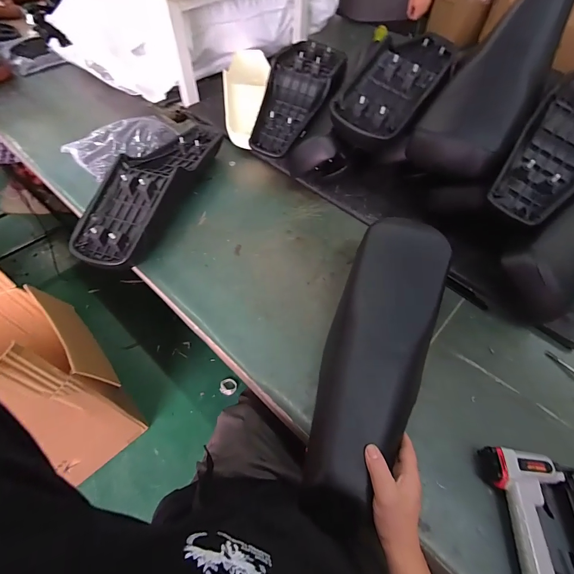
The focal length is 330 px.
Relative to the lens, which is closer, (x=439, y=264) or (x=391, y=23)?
(x=439, y=264)

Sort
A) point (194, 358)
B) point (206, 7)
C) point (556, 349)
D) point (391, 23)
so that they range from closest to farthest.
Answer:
point (556, 349)
point (206, 7)
point (194, 358)
point (391, 23)

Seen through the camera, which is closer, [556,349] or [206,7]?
[556,349]

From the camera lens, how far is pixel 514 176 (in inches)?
25.01

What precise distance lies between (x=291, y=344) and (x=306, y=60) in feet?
2.677

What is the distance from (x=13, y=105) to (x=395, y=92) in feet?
4.347

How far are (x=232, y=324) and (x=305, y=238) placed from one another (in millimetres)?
285

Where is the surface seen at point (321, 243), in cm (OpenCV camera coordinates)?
(8.4, -10.6, 80.3)

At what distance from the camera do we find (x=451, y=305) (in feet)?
2.272

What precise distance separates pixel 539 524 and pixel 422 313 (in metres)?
0.319

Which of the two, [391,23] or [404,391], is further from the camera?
[391,23]

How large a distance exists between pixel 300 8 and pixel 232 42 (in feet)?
1.002

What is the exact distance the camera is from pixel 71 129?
111.9 centimetres

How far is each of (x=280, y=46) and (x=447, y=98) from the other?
906 millimetres

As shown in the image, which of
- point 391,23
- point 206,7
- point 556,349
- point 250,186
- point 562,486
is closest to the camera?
point 562,486

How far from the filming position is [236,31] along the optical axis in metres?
1.189

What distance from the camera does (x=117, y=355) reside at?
1.503 m

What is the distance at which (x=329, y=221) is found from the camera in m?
0.847

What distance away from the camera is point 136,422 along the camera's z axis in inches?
47.40

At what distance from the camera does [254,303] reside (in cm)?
69.9

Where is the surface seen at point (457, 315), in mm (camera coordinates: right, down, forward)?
(347, 58, 672)

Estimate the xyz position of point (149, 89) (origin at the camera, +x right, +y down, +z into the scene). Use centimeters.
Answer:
(-42.7, -61.0, 102.4)

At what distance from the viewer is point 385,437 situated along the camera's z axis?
47.1cm
